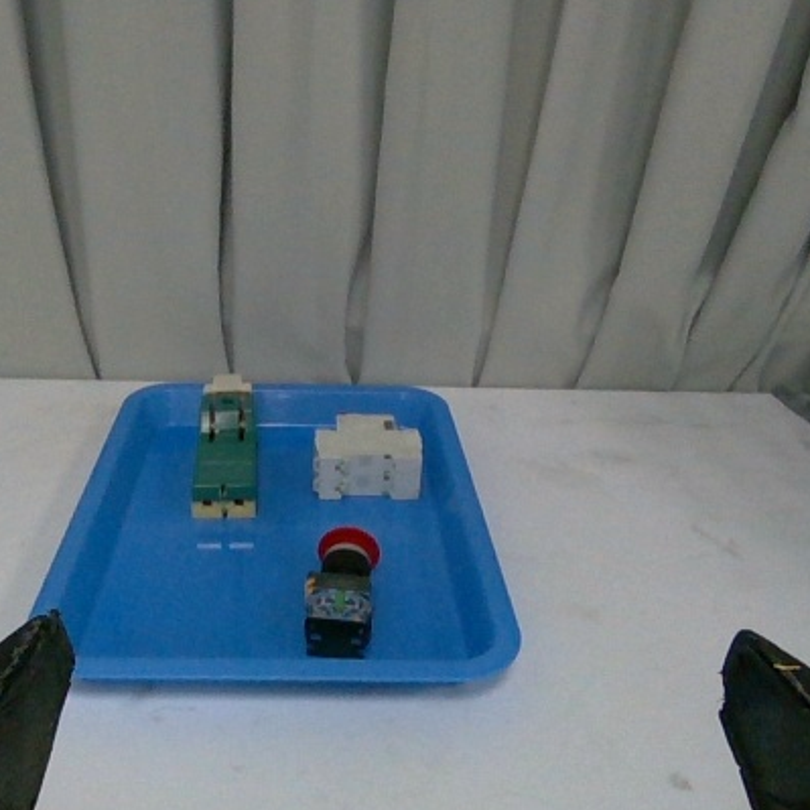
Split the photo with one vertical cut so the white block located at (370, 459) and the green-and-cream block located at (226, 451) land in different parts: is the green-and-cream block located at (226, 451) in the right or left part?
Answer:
Left
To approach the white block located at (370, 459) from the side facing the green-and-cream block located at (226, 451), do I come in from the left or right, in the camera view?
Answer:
Left
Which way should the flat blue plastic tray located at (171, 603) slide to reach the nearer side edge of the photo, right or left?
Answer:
Left
